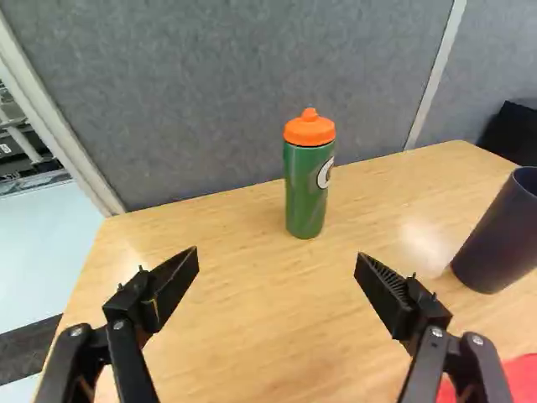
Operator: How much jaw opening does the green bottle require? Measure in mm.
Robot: 66 mm
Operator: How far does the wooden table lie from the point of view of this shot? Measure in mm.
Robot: 263 mm
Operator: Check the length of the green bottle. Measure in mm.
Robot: 218 mm
